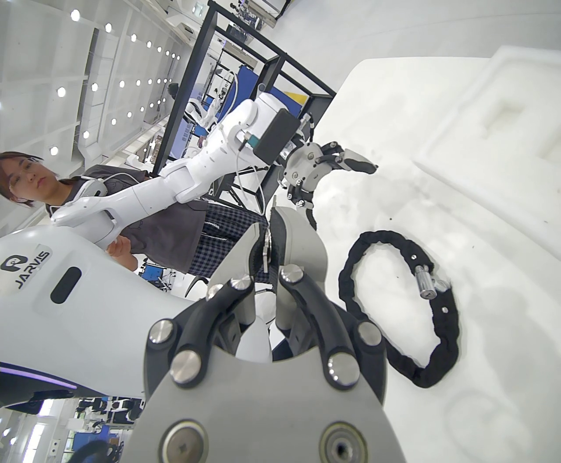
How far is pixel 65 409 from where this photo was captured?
115.63 inches

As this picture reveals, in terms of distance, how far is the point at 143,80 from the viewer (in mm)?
5660

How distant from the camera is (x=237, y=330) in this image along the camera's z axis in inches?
3.40

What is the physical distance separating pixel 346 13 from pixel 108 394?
331.6cm

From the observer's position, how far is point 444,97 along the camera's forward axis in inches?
13.88

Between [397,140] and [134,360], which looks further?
[397,140]

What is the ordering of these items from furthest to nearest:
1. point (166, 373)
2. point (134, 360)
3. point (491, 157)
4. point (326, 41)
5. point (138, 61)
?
point (138, 61), point (326, 41), point (134, 360), point (491, 157), point (166, 373)

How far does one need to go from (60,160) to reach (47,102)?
4.936ft

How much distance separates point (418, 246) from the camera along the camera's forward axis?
317 mm

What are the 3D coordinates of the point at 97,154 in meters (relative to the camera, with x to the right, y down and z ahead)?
(-4.717, -1.786, 5.502)

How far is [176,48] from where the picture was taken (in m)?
5.820

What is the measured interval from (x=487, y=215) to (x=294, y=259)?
0.329 metres

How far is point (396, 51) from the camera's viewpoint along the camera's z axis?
1.315 meters

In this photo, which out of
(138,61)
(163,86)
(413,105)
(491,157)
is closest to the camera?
(491,157)

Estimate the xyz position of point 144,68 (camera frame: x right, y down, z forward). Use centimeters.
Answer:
(-347.7, -416.6, 552.1)

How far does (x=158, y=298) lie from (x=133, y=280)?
63mm

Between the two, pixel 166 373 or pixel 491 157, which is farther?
pixel 491 157

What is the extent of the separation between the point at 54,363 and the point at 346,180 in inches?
25.28

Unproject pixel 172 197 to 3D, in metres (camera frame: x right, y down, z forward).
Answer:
(-0.268, -0.062, 0.560)

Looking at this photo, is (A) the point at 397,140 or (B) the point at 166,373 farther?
(A) the point at 397,140

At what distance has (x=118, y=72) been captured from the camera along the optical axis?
16.082 feet

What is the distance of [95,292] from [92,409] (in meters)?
4.690

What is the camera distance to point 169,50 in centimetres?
577.0
